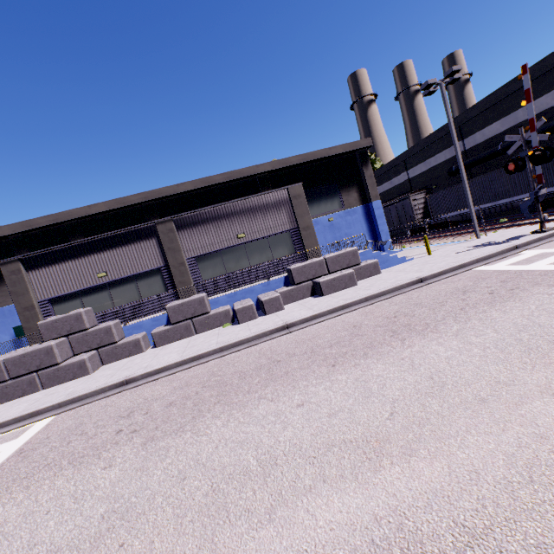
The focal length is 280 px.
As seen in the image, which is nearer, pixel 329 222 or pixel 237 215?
pixel 237 215

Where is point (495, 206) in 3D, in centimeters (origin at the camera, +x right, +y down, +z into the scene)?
(1767, -570, 2239)

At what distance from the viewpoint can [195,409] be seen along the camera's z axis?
6.46 meters

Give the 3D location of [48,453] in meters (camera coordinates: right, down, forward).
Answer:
(-5.34, 4.12, 6.48)

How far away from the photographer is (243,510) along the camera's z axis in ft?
11.2

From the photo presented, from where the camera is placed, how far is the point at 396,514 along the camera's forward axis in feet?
9.32

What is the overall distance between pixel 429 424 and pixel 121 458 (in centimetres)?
555

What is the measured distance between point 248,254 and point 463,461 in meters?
14.7

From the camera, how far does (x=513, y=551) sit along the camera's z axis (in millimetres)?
2283

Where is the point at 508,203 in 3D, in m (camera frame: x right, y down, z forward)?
(17.97, -5.68, 21.50)

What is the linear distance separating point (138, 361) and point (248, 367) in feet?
20.8

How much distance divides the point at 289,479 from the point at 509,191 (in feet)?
87.2

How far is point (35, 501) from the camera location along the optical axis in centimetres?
483

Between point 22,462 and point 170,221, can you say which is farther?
point 170,221

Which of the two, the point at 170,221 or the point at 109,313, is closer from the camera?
the point at 109,313

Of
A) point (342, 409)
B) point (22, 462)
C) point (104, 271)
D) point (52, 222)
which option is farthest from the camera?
point (52, 222)

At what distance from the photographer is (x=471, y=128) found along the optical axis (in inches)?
1081

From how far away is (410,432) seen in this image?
3.87 m

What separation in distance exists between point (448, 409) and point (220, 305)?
12204mm

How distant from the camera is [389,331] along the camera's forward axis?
24.9ft

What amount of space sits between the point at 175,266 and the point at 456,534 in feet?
51.2

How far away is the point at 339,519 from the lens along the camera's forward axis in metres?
2.96

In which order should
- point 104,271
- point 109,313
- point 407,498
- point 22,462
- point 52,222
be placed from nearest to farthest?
point 407,498 → point 22,462 → point 109,313 → point 104,271 → point 52,222
